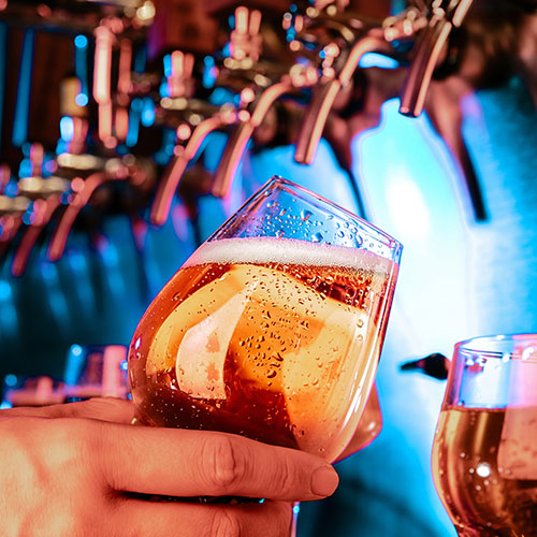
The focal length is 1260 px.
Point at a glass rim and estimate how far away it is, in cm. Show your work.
Pixel: (345, 212)
Opposite edges: (272, 176), (402, 246)
Size in the image = sqrt((402 - 272)^2 + (246 - 176)^2) = 148 px
Real size: about 5.5 cm
Distance from the camera = focal length * real size / size in the image = 1260 * 5.5 / 148 = 46.8 cm
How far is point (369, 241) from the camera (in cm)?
46.3
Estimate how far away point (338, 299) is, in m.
0.45
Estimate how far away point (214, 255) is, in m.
0.47
